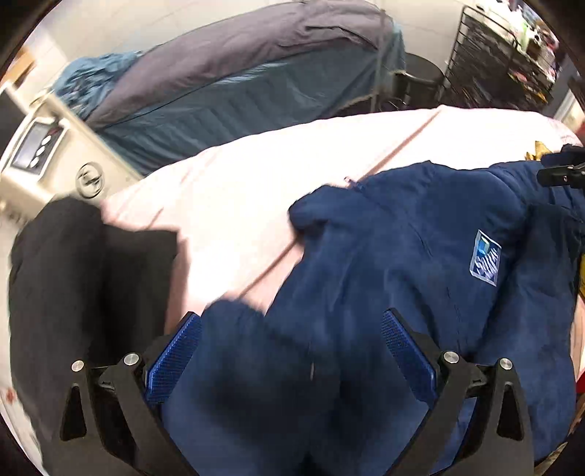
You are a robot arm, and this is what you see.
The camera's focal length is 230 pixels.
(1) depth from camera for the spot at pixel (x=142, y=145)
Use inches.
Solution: 39.2 in
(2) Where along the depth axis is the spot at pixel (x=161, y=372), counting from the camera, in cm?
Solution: 6.5 cm
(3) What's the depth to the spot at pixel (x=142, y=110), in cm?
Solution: 77.0 cm
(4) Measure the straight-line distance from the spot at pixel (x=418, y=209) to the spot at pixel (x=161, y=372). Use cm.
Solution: 23.9 cm
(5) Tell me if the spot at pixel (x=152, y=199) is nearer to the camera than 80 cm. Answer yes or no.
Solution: Yes
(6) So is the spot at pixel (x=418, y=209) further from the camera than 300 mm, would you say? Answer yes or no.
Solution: No
